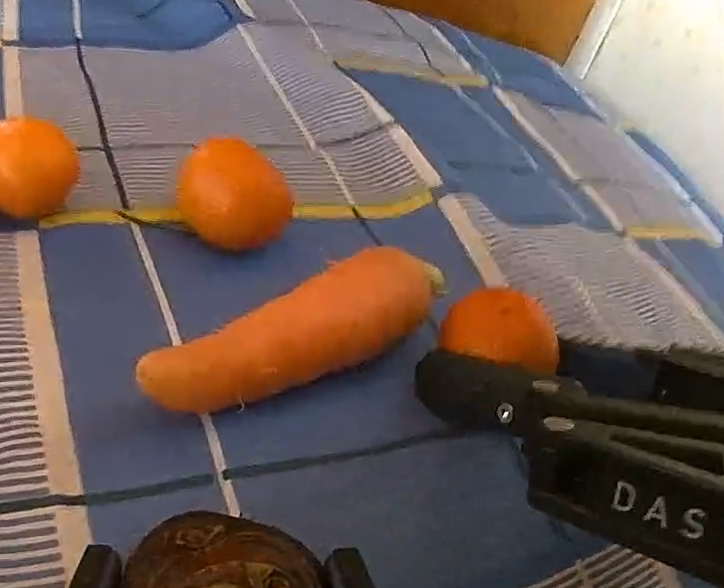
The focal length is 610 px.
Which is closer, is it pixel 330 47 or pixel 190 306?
pixel 190 306

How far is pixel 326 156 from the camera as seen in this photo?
0.28m

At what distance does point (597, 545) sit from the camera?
17.0 cm

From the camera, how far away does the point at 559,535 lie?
16.7 cm

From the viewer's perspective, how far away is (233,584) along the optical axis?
0.315 feet

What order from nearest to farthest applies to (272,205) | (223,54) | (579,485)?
(579,485) < (272,205) < (223,54)

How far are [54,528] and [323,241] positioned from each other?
147mm

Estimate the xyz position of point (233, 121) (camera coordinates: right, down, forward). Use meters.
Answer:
(-0.057, -0.082, 0.277)

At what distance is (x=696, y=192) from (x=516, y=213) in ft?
1.11

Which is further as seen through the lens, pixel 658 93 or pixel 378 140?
pixel 658 93

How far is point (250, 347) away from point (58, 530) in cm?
6.5

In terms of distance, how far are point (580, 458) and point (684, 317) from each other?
0.25m

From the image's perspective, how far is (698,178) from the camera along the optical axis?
603 millimetres

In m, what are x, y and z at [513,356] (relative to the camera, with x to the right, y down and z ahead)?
(0.045, 0.017, 0.178)

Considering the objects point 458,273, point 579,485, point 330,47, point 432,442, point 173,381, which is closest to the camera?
point 579,485

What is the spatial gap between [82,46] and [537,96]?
0.36 m

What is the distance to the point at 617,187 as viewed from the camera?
41.8 centimetres

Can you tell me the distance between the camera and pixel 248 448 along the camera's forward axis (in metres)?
0.15

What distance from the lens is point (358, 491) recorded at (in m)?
0.15

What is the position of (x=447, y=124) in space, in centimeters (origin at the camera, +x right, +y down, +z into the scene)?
(5.6, -10.4, 36.7)

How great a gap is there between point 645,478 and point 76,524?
11.8cm

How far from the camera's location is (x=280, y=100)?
301mm

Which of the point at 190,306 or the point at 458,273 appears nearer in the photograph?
the point at 190,306
